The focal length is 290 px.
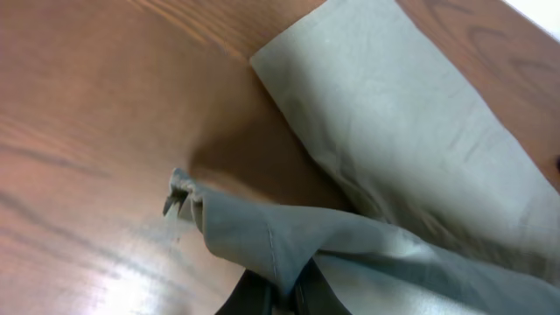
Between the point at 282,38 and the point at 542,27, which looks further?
the point at 542,27

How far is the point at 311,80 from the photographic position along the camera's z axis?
1.220ft

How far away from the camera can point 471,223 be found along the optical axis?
0.418 meters

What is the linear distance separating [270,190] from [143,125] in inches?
6.23

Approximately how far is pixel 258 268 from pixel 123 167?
275 millimetres

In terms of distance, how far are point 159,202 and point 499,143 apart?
510 millimetres

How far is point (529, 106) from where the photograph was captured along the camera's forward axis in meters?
0.486

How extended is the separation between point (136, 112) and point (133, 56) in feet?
0.210

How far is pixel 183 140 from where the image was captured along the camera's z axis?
31.7cm

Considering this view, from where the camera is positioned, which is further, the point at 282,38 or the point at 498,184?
the point at 498,184

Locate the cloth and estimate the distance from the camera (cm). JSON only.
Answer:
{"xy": [367, 104], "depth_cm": 39.2}

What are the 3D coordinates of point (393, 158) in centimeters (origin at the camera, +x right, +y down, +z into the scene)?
(15.3, 0.1, 39.3)

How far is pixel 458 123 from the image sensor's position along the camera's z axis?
435 millimetres

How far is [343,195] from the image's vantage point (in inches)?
14.33

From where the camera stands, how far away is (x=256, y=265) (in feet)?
0.253

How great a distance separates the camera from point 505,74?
479 mm

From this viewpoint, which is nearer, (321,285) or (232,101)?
(321,285)

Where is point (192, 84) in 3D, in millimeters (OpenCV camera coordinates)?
(-105, -85, 328)
